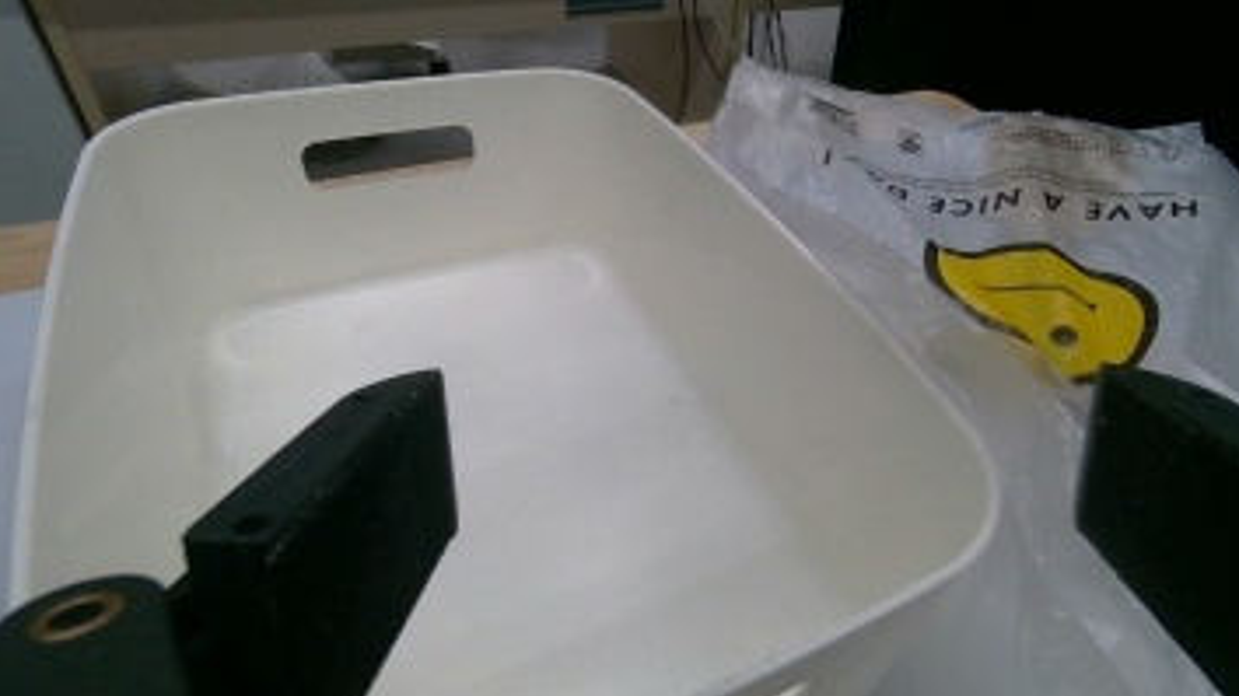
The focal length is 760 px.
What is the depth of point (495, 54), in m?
2.072
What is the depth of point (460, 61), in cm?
206.0
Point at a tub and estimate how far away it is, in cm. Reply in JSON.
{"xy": [519, 120], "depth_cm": 33.9}
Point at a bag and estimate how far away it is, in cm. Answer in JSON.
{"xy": [1065, 204], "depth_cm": 39.8}
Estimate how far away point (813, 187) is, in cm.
40.4
